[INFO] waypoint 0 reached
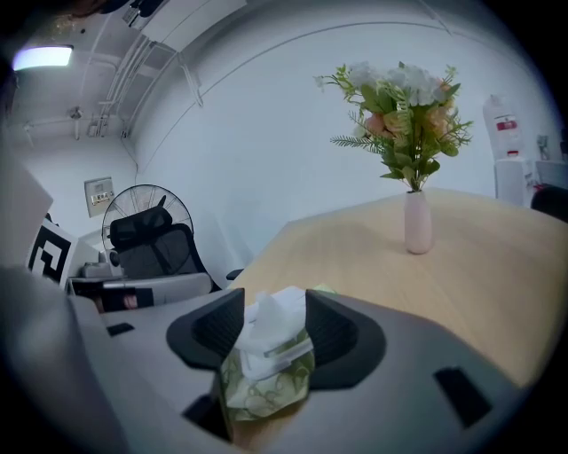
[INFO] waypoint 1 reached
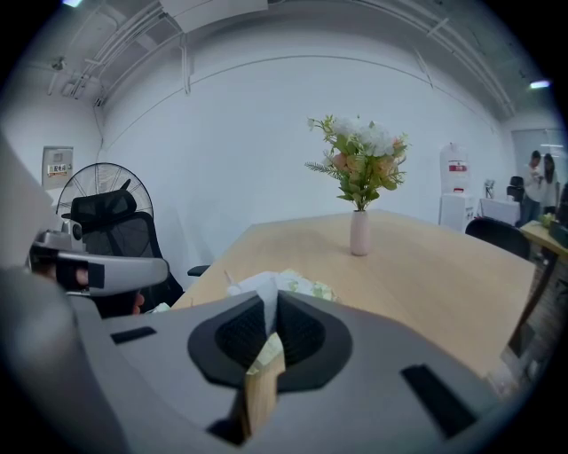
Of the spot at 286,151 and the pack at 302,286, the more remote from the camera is the spot at 286,151.
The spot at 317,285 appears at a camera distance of eighteen centimetres.
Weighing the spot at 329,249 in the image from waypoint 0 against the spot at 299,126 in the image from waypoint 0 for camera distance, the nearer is the spot at 329,249 in the image from waypoint 0.
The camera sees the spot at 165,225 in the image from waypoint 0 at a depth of sixty-four centimetres.
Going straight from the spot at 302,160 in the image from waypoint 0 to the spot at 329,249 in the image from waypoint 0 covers sixty-five centimetres.
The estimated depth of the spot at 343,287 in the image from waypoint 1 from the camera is twenty-four centimetres.
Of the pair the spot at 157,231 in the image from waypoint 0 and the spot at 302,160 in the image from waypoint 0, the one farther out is the spot at 302,160 in the image from waypoint 0.
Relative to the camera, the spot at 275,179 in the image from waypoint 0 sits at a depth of eighty-nine centimetres.
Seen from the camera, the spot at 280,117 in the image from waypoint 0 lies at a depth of seventy-five centimetres.
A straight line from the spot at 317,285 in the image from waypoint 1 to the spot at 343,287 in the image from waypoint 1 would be ten centimetres long.
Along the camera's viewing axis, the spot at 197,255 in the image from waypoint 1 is one hundred eleven centimetres out.
